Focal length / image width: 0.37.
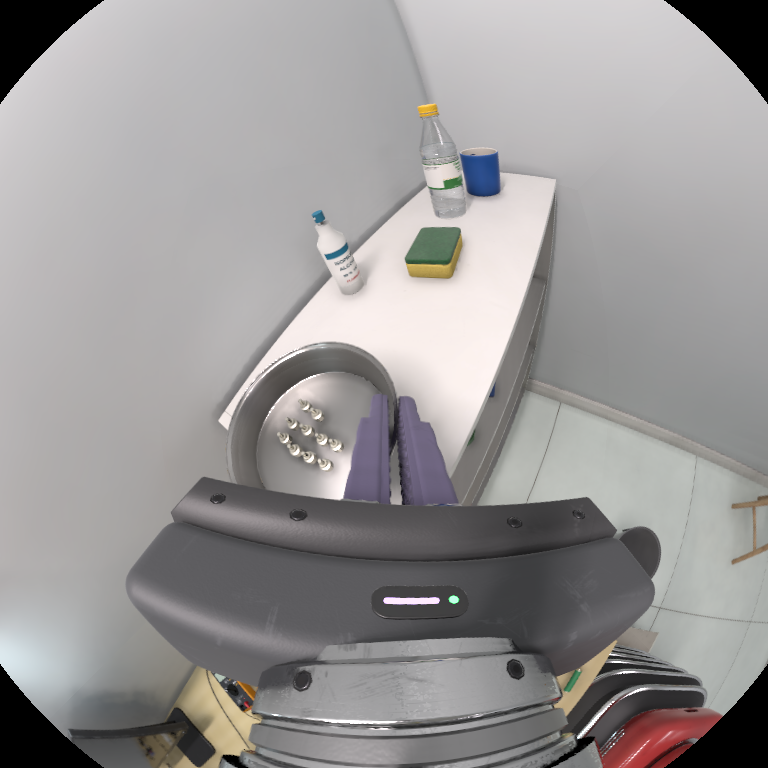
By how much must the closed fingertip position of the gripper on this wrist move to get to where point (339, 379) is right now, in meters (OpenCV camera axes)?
(-0.045, -0.023, 0.044)

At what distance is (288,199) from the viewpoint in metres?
0.342

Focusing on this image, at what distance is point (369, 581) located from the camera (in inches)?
1.90

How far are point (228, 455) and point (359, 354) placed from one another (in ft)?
0.451

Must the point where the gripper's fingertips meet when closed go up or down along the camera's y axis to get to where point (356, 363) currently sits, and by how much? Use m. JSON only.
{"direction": "up", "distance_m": 0.036}

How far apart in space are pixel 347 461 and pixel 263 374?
4.36 inches

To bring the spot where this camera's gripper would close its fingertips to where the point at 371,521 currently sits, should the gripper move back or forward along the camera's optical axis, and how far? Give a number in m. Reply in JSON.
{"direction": "back", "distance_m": 0.140}

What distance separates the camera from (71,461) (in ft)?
0.600

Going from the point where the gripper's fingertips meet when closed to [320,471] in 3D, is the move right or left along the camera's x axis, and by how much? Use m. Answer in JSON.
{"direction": "left", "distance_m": 0.055}

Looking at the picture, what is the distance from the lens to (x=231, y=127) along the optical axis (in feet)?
0.719

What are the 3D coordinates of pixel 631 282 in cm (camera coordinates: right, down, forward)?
(73.0, -29.9, 58.4)

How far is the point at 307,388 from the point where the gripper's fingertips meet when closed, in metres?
0.092

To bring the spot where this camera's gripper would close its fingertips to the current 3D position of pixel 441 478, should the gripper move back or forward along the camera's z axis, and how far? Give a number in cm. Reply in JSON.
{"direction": "back", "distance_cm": 10.1}

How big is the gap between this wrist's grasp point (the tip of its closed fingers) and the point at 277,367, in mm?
114

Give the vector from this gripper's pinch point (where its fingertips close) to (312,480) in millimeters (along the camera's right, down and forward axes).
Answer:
(-61, 55, 1)

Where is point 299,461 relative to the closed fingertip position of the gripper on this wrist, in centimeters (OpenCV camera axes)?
(-7.4, 4.3, 1.2)

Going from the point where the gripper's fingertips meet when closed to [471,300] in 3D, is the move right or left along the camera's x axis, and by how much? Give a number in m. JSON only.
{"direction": "right", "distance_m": 0.103}

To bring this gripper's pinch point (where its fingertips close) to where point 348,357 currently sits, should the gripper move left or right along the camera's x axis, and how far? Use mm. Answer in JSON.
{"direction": "left", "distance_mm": 35}

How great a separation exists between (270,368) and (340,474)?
115mm

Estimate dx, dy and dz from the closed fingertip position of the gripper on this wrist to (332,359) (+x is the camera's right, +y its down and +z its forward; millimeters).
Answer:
(-51, -41, 40)
